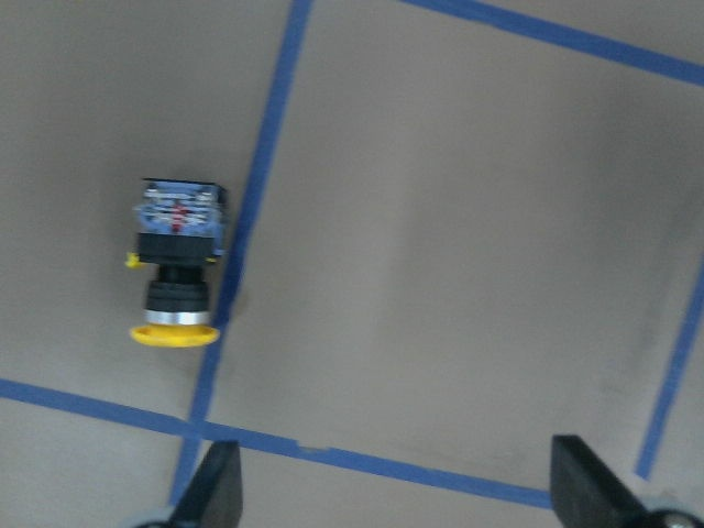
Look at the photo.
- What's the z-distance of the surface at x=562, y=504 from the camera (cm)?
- Estimated at 13.7 centimetres.
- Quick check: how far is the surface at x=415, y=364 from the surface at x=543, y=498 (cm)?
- Straight line: 10.7 centimetres.
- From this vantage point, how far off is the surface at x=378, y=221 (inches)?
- It's 10.3 inches away.
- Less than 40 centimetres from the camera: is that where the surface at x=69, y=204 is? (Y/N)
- Y.
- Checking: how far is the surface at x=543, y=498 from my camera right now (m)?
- About 0.283 metres.
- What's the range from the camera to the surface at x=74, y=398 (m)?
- It's about 0.265 metres away.
